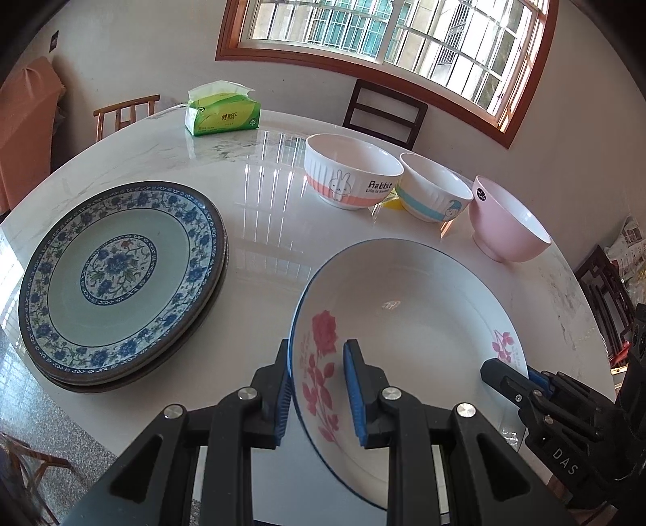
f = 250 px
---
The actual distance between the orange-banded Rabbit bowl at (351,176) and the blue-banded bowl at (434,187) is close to 105 mm.
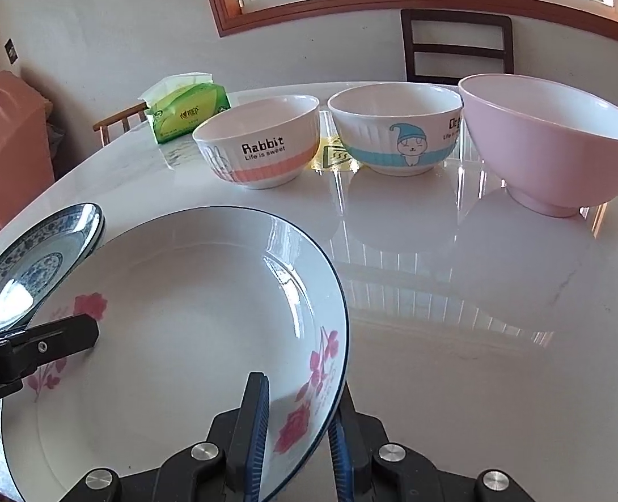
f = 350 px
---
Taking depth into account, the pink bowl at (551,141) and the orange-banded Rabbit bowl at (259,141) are 198 mm apart.
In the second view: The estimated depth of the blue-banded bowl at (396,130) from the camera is 233 mm.
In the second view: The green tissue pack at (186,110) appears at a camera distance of 501 mm.
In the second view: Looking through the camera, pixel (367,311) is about 178 mm away.
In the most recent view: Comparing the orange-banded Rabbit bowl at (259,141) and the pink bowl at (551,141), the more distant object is the orange-banded Rabbit bowl.
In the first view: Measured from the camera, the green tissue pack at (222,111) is 343 mm away.
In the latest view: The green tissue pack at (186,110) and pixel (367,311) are 470 mm apart.
